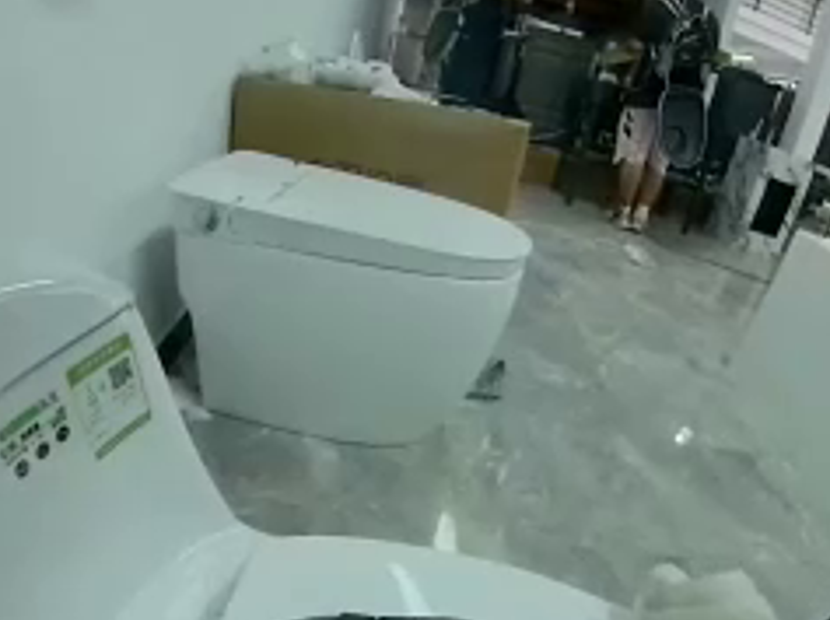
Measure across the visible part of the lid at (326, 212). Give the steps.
True span ≈ 66.5 cm
Endpoints: (181, 182), (527, 255)
Apparent span = √((527 - 181)² + (255 - 182)²) = 354 px
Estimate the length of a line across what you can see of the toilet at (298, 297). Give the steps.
True span ≈ 64.2 cm
Endpoints: (178, 267), (494, 346)
Apparent span = √((494 - 178)² + (346 - 267)²) = 326 px
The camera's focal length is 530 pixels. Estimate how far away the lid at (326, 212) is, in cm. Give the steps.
Depth = focal length × true span / apparent span = 530 × 66.5 / 354 = 99.6 cm
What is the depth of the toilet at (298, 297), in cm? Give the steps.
Depth = focal length × true span / apparent span = 530 × 64.2 / 326 = 104.4 cm
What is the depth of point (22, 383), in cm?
25.0
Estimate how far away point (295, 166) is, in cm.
120.1
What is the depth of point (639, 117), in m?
3.24
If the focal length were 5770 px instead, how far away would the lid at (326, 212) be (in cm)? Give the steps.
Depth = focal length × true span / apparent span = 5770 × 66.5 / 354 = 1083.9 cm
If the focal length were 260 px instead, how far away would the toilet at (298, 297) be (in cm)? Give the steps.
Depth = focal length × true span / apparent span = 260 × 64.2 / 326 = 51.2 cm
